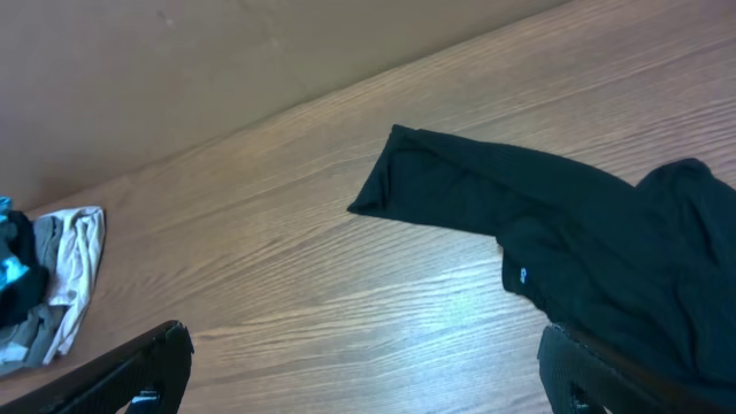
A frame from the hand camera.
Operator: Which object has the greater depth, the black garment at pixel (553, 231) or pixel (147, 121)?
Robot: Pixel (147, 121)
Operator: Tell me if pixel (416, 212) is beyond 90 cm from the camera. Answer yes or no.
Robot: No
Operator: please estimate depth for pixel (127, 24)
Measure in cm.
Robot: 50.7 cm
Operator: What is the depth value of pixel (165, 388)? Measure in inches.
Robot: 3.3 in
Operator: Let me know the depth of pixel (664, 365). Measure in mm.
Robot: 380 mm
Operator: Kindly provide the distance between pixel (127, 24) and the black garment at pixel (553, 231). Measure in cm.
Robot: 62.5 cm
